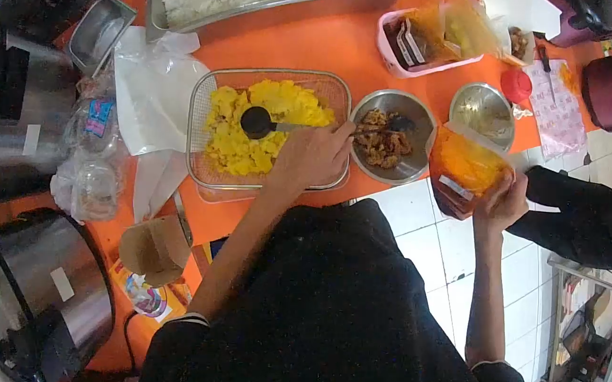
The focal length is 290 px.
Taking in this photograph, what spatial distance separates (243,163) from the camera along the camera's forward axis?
0.540 metres

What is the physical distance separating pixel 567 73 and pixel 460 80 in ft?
1.520

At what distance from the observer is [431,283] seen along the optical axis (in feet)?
5.024

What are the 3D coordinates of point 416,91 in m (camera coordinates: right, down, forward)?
(0.231, -0.220, 0.568)

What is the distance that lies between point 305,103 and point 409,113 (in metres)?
0.209

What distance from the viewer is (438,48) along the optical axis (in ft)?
1.524

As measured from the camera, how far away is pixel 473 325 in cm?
36.5

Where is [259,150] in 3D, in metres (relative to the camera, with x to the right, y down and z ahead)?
(-0.089, -0.076, 0.542)

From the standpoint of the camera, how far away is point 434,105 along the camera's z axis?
56.1cm

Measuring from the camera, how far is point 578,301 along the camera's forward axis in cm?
135.7

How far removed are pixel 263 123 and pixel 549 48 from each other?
32.26 inches

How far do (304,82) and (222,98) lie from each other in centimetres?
16.1

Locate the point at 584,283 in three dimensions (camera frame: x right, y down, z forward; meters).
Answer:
(2.030, 0.699, 1.327)

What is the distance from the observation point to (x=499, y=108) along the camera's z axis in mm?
523

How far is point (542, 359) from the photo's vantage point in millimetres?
1601

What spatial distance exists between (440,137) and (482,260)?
0.635 ft

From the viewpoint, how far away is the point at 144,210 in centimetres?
55.0
